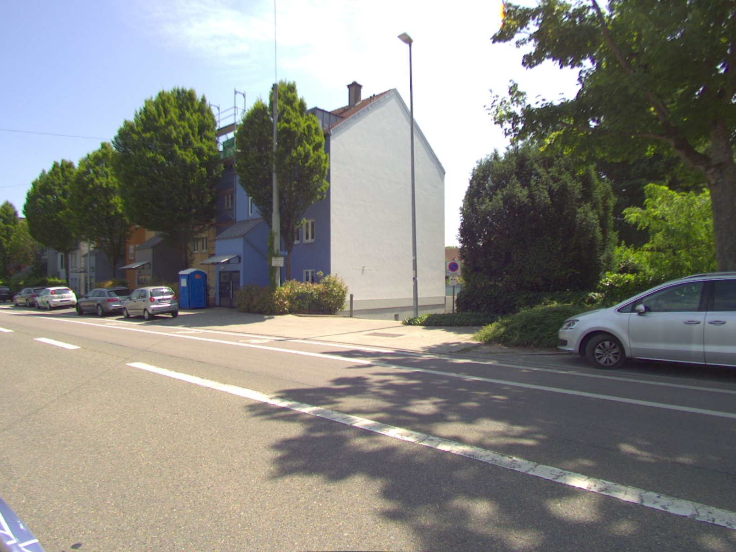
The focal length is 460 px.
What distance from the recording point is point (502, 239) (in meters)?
16.3

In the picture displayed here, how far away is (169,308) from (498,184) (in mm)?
15565

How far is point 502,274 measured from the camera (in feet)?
53.6

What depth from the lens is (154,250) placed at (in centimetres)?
3253

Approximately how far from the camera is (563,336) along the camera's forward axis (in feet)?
29.9

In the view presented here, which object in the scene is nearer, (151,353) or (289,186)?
(151,353)

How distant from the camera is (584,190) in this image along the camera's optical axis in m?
15.7

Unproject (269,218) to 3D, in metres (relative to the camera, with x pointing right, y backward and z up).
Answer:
(-5.06, -23.35, 2.87)

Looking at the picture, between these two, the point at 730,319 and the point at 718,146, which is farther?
the point at 718,146

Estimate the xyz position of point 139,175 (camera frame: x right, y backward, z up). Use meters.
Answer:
(-13.47, -26.62, 5.78)

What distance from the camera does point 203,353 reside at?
969 cm

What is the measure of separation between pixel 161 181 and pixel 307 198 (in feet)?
33.2

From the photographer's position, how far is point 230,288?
25.6m

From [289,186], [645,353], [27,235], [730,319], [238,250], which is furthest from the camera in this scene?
[27,235]

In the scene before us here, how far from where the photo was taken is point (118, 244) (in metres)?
36.6

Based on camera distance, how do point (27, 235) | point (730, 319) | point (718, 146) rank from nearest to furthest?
1. point (730, 319)
2. point (718, 146)
3. point (27, 235)

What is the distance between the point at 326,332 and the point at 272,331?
2.22m

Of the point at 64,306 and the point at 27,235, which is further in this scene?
the point at 27,235

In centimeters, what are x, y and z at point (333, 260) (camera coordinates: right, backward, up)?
(-183, -2440, 82)

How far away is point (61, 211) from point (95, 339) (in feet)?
119

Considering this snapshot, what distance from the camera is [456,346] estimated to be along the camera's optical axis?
11.5m

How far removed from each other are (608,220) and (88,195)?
3487 centimetres

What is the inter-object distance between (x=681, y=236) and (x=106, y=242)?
3681 centimetres
